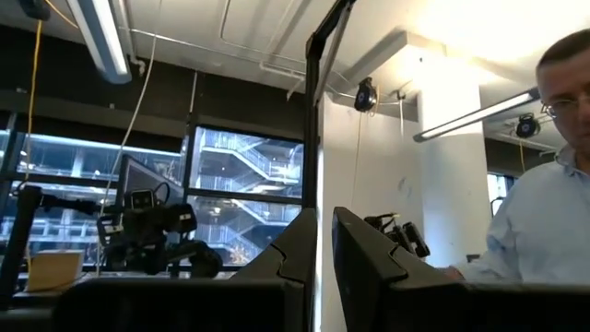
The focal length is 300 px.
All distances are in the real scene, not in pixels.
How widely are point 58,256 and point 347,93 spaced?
11.297 ft

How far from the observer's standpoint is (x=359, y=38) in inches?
119.52

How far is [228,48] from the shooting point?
3.25 metres

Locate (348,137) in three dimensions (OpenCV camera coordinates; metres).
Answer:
(0.638, -0.390, 3.799)

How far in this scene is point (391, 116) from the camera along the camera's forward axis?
161.02 inches

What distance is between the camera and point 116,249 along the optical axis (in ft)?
1.78

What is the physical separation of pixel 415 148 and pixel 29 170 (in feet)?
14.38

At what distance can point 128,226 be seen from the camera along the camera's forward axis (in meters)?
0.55

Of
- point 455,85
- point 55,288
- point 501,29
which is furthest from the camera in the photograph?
point 455,85

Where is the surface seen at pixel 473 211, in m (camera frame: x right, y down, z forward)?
(1.813, 0.444, 3.059)

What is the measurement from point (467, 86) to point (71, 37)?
14.180 ft

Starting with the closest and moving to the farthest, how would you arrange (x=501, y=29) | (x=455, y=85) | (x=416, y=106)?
(x=501, y=29) → (x=455, y=85) → (x=416, y=106)

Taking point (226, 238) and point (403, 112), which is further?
point (403, 112)

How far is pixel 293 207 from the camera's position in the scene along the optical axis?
3767mm

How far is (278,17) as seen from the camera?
9.229ft

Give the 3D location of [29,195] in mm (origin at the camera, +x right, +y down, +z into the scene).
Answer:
(-973, 96, 1072)

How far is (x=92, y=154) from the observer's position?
3043 mm

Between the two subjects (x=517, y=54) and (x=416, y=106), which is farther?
(x=416, y=106)

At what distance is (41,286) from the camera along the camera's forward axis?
1.06 metres

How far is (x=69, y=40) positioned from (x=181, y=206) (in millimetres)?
3556

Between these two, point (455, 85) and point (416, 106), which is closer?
point (455, 85)

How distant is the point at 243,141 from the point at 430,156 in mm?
2238

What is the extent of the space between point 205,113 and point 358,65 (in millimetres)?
1887
